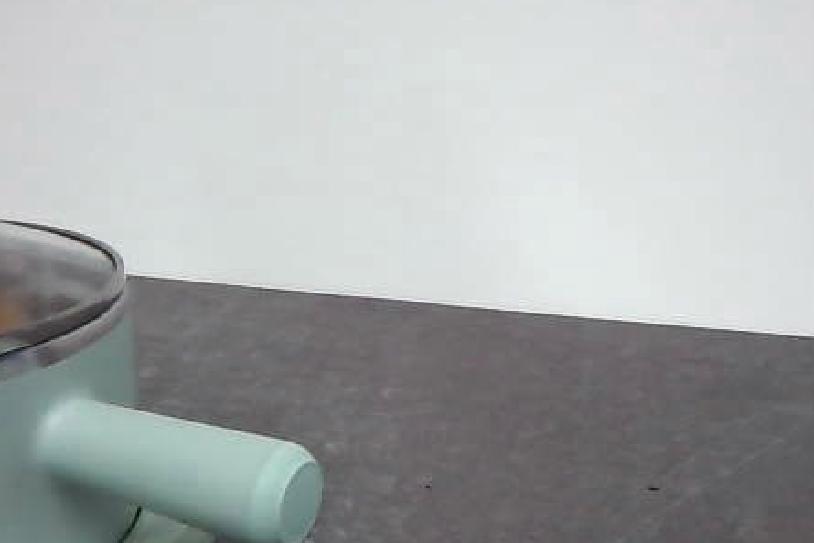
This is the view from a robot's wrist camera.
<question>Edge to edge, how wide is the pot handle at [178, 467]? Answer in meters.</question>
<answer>Best guess: 0.028 m.</answer>
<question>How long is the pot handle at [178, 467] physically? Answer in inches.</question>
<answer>I'd put the pot handle at [178, 467] at 3.4 in.</answer>
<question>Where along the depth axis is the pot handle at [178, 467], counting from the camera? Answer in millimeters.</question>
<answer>It's about 235 mm away.</answer>
